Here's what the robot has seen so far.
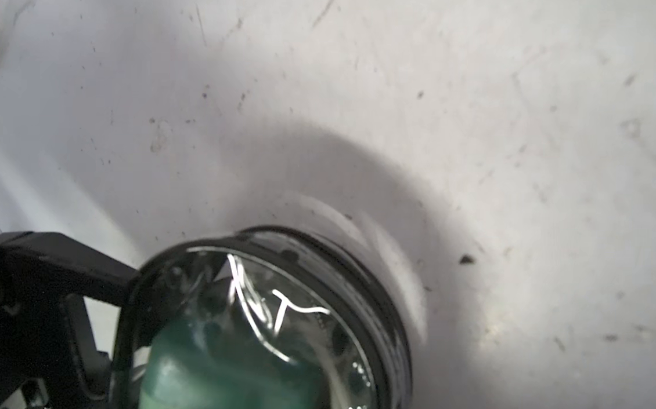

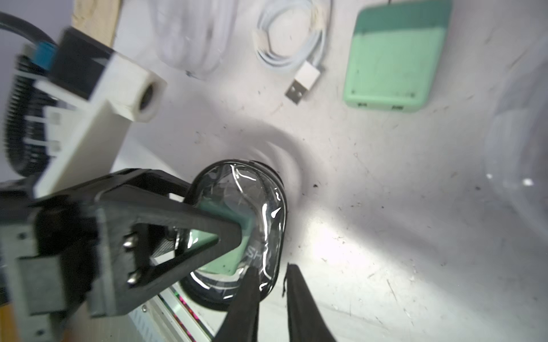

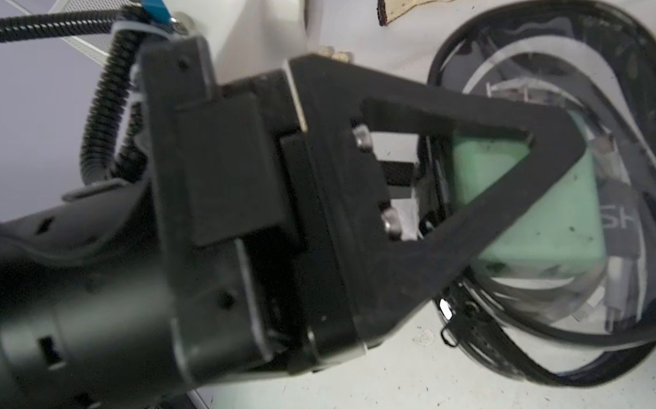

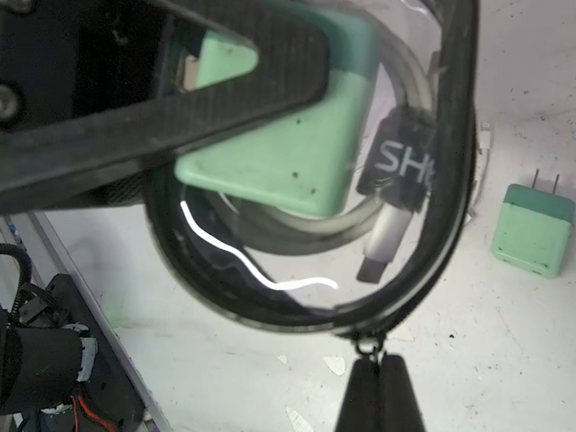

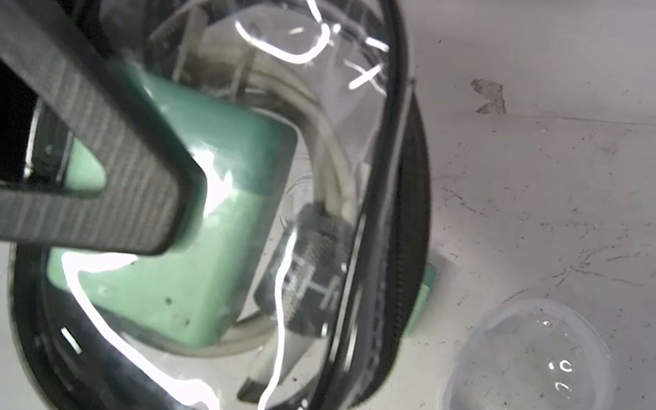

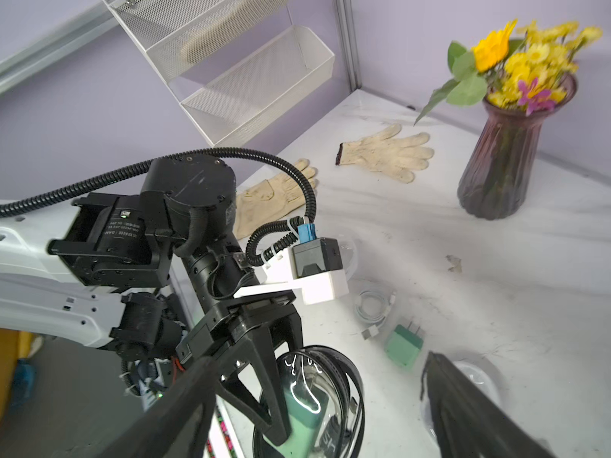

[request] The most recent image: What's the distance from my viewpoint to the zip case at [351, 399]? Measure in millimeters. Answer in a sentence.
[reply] The photo places the zip case at [351, 399] at a depth of 203 millimeters.
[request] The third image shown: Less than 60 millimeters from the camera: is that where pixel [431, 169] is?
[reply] No
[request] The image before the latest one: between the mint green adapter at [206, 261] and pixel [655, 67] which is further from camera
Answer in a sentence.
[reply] Measured from the camera, the farther of the mint green adapter at [206, 261] and pixel [655, 67] is pixel [655, 67].
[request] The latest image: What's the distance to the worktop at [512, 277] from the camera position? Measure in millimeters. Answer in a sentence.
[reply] The distance from the camera to the worktop at [512, 277] is 390 millimeters.
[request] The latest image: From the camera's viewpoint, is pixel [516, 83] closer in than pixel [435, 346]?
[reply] Yes
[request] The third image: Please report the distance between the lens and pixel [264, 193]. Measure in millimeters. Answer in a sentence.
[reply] Relative to the camera, pixel [264, 193] sits at a depth of 70 millimeters.
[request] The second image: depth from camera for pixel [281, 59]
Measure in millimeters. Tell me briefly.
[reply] From the lens, pixel [281, 59] is about 149 millimeters away.
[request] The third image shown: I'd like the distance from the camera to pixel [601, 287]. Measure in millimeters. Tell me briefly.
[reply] The depth at pixel [601, 287] is 99 millimeters.
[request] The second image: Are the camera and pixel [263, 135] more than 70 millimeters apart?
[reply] Yes
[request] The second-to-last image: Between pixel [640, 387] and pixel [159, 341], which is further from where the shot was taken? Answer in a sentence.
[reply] Of pixel [159, 341] and pixel [640, 387], the one sitting further away is pixel [640, 387].
